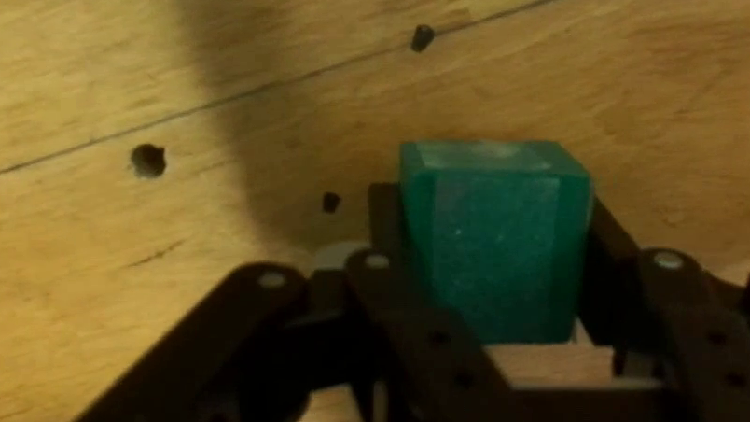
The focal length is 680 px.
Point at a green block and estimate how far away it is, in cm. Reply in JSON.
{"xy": [497, 197], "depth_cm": 13.9}
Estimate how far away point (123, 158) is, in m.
0.184
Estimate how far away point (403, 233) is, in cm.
14.5
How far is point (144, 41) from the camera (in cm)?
17.6
